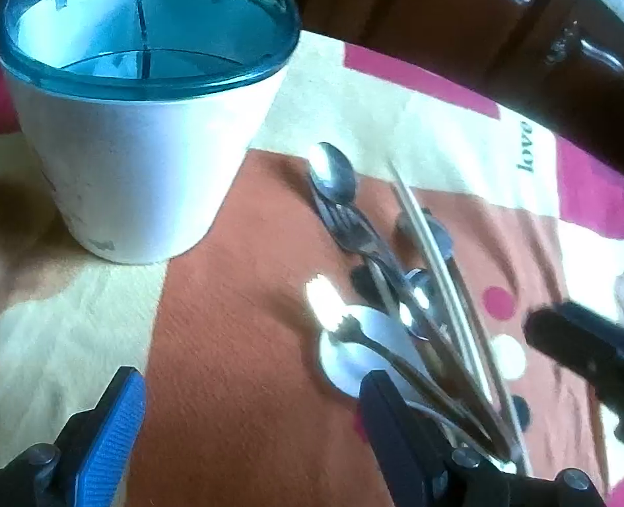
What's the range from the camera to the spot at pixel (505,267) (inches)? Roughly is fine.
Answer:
12in
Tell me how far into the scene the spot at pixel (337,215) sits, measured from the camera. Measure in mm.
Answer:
252mm
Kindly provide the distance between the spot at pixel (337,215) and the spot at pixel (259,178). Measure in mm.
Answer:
54mm
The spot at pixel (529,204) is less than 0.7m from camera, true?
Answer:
Yes
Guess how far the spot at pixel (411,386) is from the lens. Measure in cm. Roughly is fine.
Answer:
20cm
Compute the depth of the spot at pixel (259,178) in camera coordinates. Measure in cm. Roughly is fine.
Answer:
25cm
